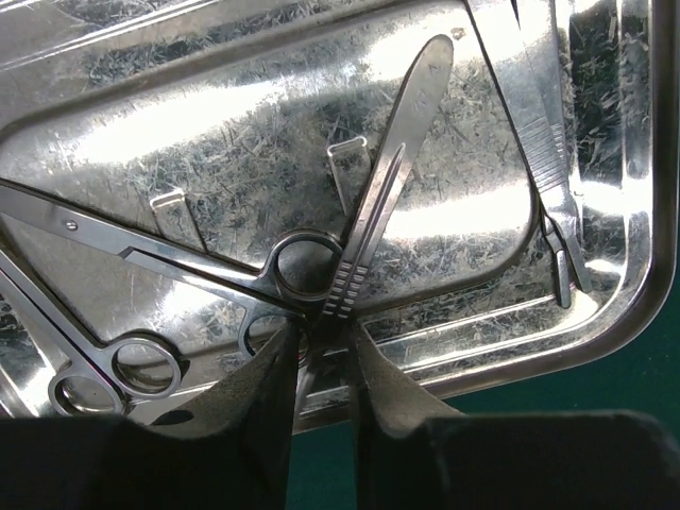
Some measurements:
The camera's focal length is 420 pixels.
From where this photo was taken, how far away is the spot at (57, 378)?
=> 15.3 centimeters.
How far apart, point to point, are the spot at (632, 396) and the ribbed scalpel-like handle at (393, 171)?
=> 13.4 centimeters.
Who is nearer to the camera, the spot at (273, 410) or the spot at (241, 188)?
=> The spot at (273, 410).
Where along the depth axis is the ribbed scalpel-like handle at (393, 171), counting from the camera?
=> 13.0 centimeters.
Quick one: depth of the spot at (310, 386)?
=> 15.7 centimeters.
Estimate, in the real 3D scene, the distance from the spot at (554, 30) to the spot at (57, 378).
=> 20.4 centimeters.
